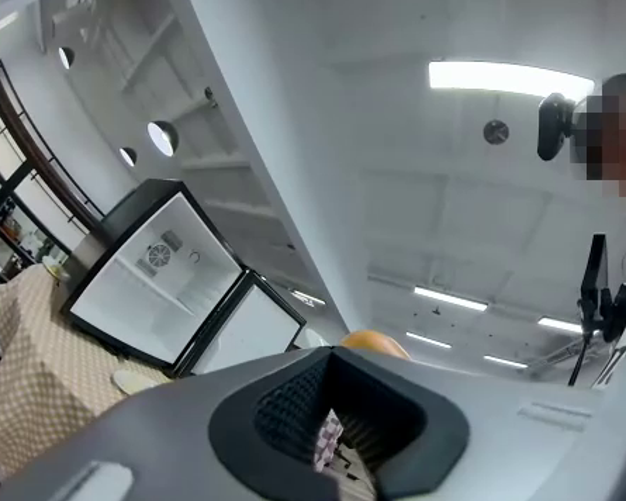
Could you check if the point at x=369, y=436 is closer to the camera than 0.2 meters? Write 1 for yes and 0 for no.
1

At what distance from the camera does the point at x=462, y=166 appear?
2.14 meters.

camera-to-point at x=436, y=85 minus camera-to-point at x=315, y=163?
-1.15 meters.

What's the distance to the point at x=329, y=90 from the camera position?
2.07 meters.

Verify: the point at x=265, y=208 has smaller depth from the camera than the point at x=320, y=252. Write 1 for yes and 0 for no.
0

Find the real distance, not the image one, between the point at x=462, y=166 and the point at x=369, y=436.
2.97 meters.

